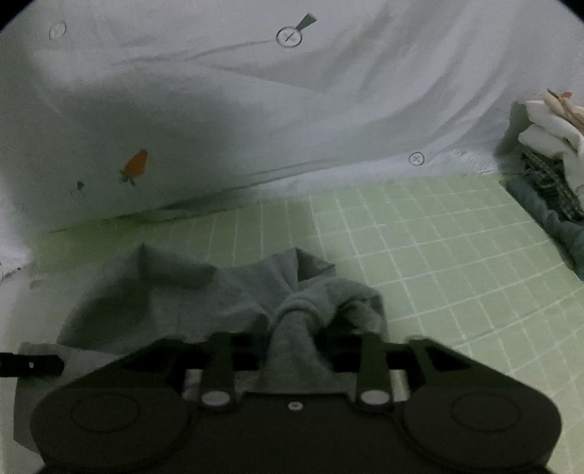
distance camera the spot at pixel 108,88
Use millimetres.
224 millimetres

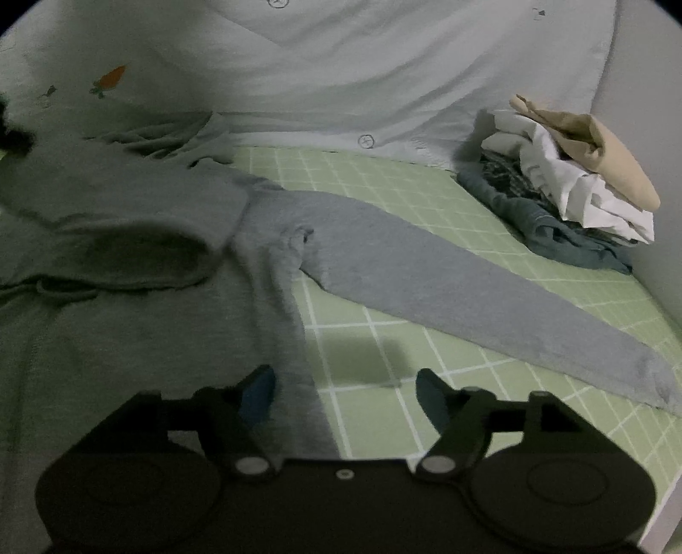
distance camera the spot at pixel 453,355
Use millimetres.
202 millimetres

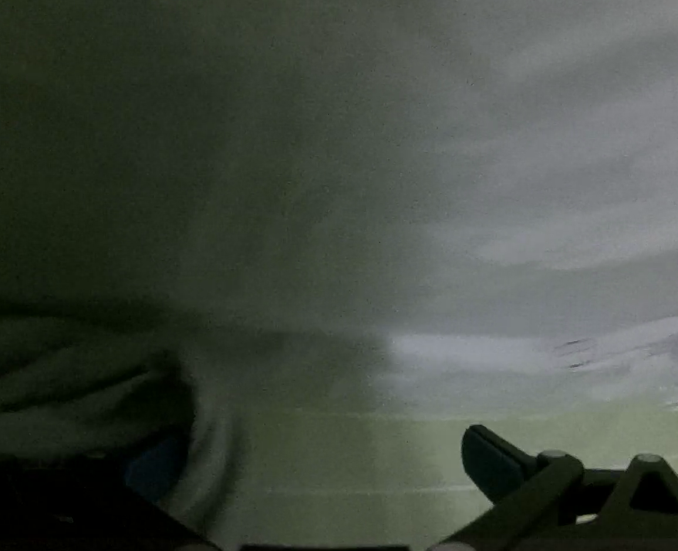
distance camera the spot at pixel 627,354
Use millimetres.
287 millimetres

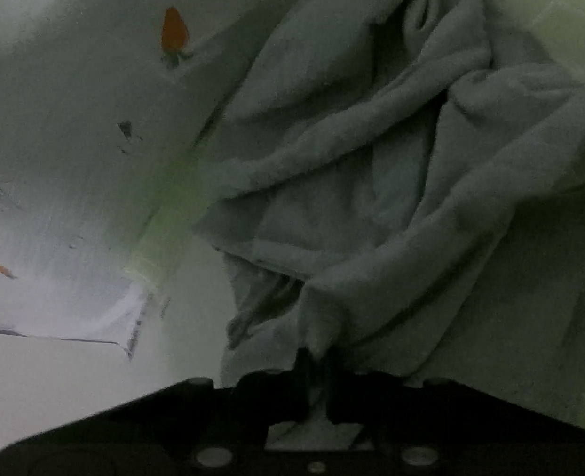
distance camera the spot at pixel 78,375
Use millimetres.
707 millimetres

